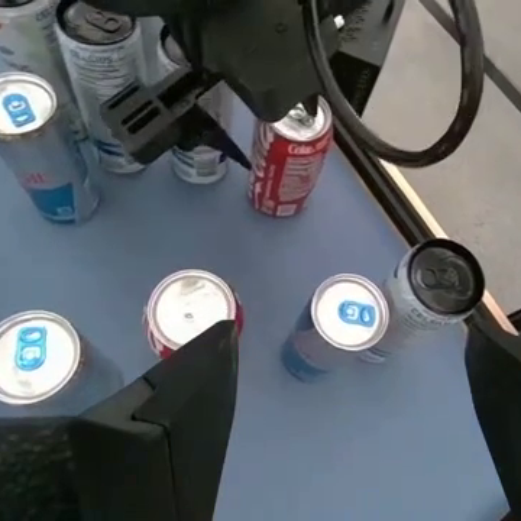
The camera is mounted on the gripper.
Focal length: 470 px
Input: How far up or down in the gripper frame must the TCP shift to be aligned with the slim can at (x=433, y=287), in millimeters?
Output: You'd move 64 mm down.
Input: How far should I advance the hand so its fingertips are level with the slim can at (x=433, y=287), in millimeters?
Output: Still 179 mm.
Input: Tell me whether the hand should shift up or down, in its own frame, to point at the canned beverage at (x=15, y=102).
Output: It's up in the gripper's frame.
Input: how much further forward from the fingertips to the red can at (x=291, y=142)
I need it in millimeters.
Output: Looks like 277 mm.
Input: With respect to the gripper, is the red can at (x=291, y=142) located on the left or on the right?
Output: left
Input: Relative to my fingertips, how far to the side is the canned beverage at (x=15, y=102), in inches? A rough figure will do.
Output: 8 in left, approximately.
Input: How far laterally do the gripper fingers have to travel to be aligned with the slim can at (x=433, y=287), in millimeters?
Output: It's 63 mm right.
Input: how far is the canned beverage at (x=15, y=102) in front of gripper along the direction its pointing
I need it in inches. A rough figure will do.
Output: 9 in more.
